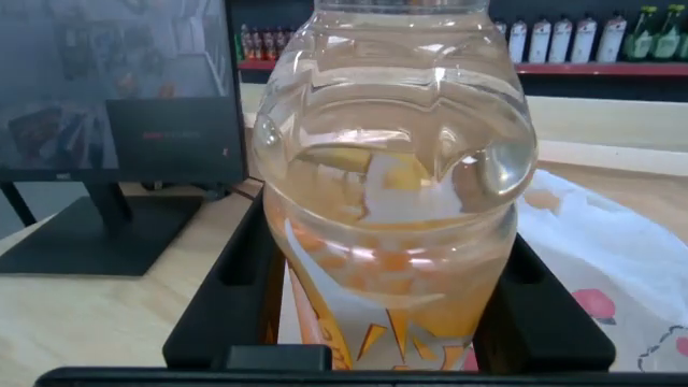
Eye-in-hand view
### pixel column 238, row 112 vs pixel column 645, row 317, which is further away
Pixel column 238, row 112.

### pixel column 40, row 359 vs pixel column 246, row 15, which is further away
Pixel column 246, row 15.

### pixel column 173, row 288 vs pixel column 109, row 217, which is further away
Pixel column 109, row 217.

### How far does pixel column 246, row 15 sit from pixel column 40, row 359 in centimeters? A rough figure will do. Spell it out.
One hundred eighty-eight centimetres.

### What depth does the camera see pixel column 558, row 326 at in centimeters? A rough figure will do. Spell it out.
Seven centimetres.

